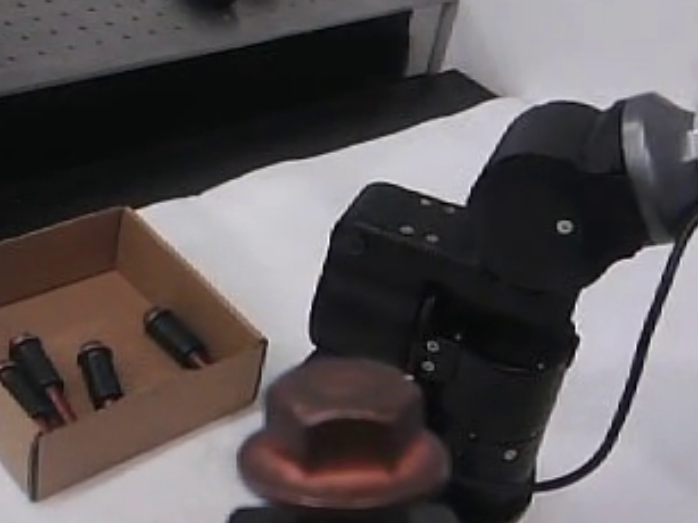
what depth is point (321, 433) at 10.2cm.
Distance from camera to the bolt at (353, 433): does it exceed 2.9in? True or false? True.
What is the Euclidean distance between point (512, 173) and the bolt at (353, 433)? 33.5cm.
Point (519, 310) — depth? 42.6cm.
